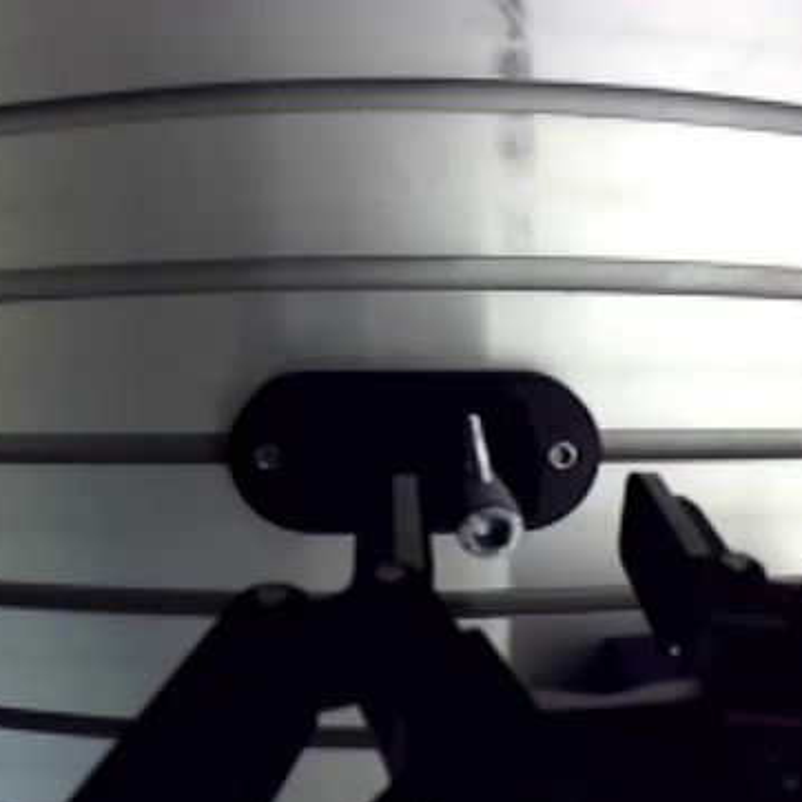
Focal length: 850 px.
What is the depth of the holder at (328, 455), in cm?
24.0
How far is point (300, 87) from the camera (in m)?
0.23
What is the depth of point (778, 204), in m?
0.23
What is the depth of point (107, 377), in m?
0.24
